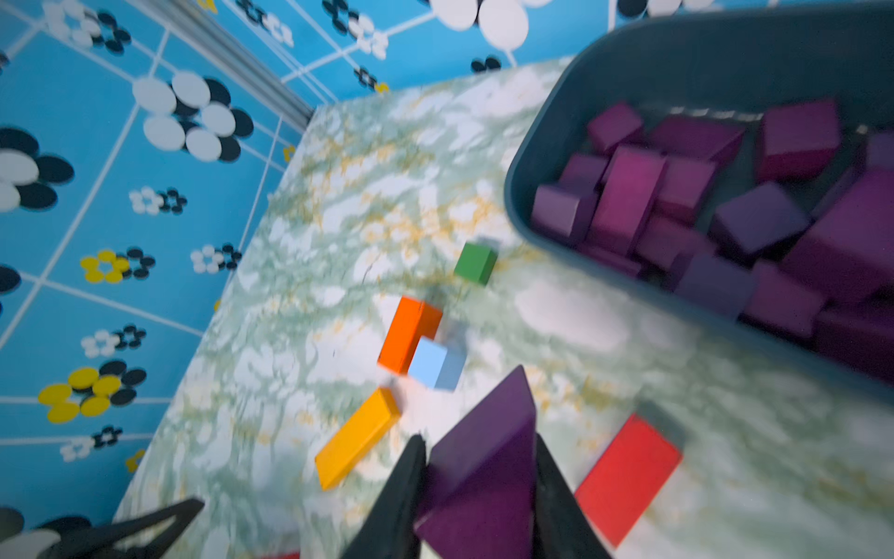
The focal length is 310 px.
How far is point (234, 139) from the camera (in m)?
0.554
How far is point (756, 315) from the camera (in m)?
0.155
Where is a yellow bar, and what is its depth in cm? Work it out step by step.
Position in the image: (370, 422)
Endpoints: (319, 477), (393, 398)
Size in the image = sqrt((393 - 319)^2 + (477 - 398)^2) = 108 px
True size: about 9.2 cm
Depth = focal length * true size / size in the image = 310 * 9.2 / 108 = 26.4 cm
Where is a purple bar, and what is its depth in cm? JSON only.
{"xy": [638, 166], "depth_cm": 19.4}
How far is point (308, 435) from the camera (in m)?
0.314
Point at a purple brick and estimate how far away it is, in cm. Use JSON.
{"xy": [799, 134], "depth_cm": 17.1}
